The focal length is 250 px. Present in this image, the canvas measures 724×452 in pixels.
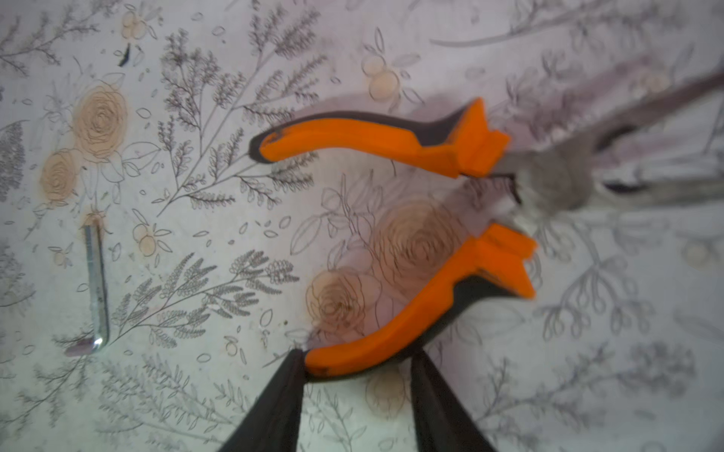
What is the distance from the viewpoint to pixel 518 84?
0.096m

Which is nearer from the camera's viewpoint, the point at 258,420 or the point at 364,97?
the point at 258,420

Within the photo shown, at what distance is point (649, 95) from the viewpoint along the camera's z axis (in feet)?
0.285

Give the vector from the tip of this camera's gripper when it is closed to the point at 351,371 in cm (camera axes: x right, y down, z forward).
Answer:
(-0.1, 0.2, 0.0)

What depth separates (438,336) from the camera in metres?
0.100

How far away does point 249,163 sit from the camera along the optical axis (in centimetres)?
12.0

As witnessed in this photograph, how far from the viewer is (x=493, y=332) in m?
0.096

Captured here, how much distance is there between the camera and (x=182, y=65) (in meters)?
0.129

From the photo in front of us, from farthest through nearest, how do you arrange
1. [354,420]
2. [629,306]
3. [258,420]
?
1. [354,420]
2. [629,306]
3. [258,420]

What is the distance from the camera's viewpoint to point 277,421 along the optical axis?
0.214 feet

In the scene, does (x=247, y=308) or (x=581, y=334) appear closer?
(x=581, y=334)

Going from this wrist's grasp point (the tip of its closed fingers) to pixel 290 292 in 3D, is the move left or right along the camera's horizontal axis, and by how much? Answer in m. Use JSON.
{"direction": "left", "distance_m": 0.029}

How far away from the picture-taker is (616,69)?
89 mm

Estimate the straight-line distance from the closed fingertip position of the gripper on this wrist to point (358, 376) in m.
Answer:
0.007

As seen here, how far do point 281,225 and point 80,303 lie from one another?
130 mm

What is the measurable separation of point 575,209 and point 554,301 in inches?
1.25

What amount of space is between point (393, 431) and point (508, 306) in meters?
0.066

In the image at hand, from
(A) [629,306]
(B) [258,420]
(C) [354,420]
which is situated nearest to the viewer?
(B) [258,420]

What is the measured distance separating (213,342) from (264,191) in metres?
0.073

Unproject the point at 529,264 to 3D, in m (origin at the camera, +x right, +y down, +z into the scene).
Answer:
(0.064, 0.016, 0.094)

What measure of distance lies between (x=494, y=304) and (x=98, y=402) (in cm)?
20.8

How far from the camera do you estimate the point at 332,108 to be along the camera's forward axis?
0.111 meters

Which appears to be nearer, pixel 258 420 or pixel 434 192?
pixel 258 420

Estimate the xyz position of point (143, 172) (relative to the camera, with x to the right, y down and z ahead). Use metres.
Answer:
(-0.113, -0.023, 0.133)

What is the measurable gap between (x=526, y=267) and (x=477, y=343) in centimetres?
3.3

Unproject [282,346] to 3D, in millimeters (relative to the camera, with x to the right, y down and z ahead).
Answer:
(-34, 54, 115)

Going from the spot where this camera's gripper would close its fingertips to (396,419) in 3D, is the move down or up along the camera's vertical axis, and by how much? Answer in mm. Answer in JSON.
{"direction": "down", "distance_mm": 26}
